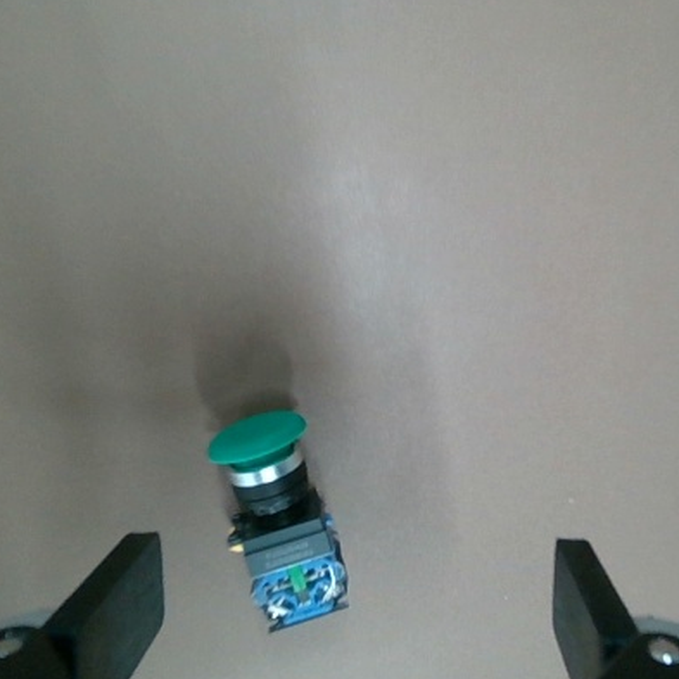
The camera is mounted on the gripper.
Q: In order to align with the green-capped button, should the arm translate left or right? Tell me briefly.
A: The answer is left.
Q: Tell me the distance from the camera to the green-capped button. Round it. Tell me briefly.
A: I'd say 25 centimetres.
